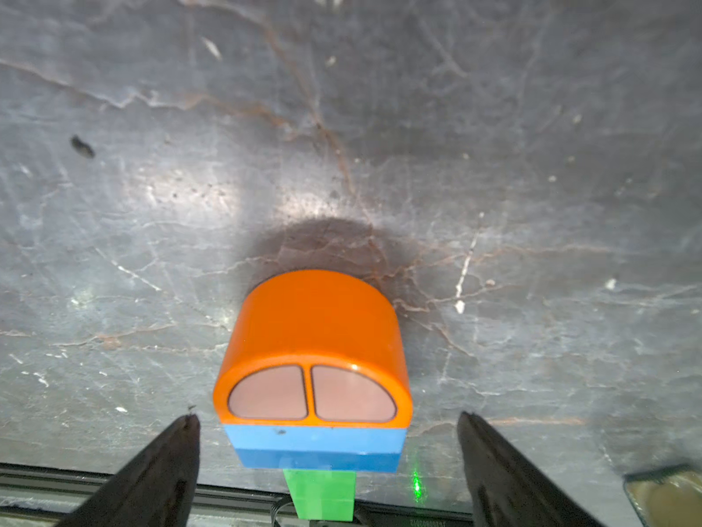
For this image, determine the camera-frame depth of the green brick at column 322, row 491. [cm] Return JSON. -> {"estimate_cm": 14}
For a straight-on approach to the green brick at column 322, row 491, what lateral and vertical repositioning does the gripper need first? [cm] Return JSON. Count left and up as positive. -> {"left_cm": 0, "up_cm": -6}
